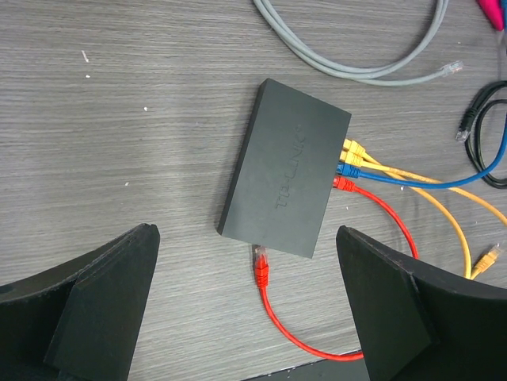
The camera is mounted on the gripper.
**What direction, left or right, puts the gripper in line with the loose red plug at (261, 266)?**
Right.

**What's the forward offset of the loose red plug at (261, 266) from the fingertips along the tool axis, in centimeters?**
6.3 cm.

